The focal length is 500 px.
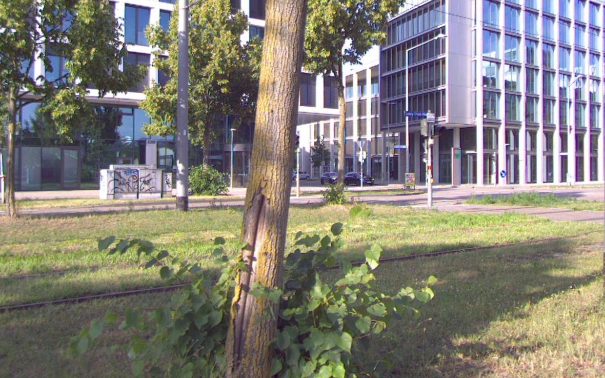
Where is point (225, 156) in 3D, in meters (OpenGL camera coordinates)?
(-8.15, 3.28, -52.31)

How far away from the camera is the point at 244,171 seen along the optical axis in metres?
2.77

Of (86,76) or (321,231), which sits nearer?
(321,231)

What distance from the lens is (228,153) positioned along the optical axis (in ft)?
172

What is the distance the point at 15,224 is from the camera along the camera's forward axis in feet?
35.1

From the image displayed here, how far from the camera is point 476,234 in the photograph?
10.1m

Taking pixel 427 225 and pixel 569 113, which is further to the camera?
pixel 569 113

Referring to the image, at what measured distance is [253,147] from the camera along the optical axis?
8.97 feet

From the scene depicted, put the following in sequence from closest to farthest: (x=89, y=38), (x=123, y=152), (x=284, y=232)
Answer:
(x=284, y=232), (x=89, y=38), (x=123, y=152)

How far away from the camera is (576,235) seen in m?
10.3

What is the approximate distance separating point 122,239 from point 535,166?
6706 centimetres

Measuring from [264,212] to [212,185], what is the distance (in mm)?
23261

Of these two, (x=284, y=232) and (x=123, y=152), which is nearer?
(x=284, y=232)

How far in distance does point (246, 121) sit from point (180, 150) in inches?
460

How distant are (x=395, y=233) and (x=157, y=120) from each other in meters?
17.1

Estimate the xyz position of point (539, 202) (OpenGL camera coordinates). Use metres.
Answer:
(8.10, -0.40, -18.42)

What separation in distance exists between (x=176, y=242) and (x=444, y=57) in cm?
5468

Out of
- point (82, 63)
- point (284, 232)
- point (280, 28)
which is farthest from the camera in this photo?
point (82, 63)

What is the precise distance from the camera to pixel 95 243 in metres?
8.51

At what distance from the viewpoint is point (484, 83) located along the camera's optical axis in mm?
60918

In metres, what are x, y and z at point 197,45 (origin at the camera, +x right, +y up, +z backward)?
(-5.10, 6.68, -23.81)

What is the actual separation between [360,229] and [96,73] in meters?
7.48

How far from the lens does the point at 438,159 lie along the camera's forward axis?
6974cm
